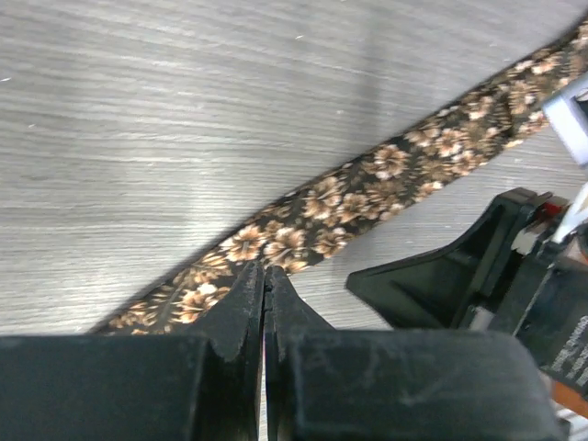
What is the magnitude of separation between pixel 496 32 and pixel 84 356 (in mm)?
388

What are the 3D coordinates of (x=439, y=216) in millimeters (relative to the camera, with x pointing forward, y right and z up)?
(336, 120, 3)

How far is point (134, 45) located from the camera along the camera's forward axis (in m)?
0.196

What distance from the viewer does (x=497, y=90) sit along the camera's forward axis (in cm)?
34.0

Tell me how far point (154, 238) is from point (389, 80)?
193 mm

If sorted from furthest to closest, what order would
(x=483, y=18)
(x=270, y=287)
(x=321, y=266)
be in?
(x=483, y=18)
(x=321, y=266)
(x=270, y=287)

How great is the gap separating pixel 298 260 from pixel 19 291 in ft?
0.509

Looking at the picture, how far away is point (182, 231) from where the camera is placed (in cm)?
22.6

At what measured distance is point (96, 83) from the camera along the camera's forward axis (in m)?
0.190

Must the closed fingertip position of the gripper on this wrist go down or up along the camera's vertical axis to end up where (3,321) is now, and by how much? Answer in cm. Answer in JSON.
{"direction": "down", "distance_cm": 3.1}

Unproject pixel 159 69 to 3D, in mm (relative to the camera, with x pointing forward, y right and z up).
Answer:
(205, -71, 80)

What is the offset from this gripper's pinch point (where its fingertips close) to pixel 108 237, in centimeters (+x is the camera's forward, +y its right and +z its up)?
(5.7, -8.7, 1.0)

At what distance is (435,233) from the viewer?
33.7 centimetres

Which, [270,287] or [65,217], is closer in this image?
[270,287]

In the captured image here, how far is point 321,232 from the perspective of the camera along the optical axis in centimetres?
26.2

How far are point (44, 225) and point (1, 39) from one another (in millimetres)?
86

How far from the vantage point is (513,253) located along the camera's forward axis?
0.185m

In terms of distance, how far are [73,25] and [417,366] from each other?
21.5 cm

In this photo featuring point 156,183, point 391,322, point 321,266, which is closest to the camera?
point 156,183

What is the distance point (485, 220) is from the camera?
0.634 feet

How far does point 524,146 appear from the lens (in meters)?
0.379

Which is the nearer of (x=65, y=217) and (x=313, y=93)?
(x=65, y=217)

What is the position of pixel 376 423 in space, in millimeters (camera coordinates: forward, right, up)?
(30, 6, -15)

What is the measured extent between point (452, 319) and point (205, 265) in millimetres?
140

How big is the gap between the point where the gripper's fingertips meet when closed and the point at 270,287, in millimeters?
36

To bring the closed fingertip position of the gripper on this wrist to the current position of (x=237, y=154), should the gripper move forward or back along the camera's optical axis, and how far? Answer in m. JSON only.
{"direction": "forward", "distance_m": 0.087}

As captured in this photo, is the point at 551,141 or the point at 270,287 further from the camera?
the point at 551,141
